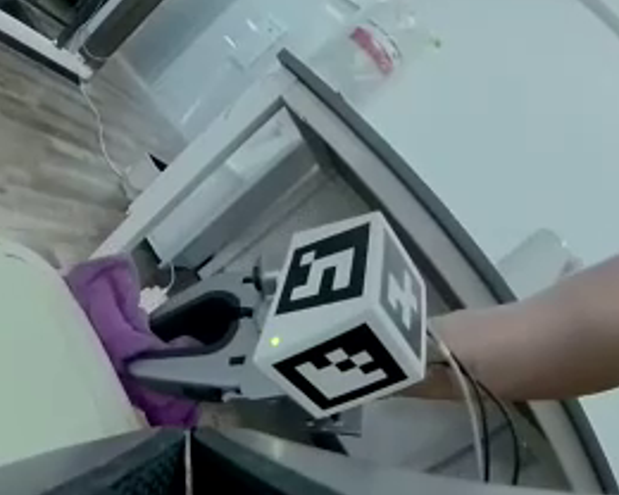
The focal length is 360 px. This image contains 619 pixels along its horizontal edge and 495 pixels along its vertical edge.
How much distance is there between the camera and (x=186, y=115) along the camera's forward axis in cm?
376.6

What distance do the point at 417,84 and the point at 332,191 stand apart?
1.787ft

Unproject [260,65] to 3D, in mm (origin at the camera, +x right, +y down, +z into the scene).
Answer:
(-444, -1994, 3737)

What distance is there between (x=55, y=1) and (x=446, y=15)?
3023 millimetres

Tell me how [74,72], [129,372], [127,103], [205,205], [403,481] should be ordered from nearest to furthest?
[403,481]
[129,372]
[205,205]
[74,72]
[127,103]

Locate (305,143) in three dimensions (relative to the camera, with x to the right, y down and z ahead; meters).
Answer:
(-0.003, -0.338, 1.188)

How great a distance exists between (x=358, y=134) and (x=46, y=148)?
1094 mm

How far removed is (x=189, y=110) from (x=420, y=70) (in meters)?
3.058

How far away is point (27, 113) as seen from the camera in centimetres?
106.3

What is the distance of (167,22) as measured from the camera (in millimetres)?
3931

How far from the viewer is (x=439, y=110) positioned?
1.392 meters

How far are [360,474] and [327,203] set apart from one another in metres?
1.389

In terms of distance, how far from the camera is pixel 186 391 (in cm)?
21.7

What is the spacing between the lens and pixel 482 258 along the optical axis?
610mm

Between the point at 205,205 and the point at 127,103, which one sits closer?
the point at 205,205

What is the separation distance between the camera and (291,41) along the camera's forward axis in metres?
3.710

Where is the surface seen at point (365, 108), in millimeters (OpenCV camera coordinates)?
(231, -531, 1402)

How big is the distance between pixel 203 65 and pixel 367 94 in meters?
3.273

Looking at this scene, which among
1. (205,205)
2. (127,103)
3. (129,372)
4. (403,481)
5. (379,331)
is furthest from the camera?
(127,103)

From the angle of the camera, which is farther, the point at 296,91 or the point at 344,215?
the point at 344,215

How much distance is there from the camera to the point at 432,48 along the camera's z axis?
1.338 m

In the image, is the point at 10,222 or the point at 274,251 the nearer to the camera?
the point at 10,222

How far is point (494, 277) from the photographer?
60.5 cm
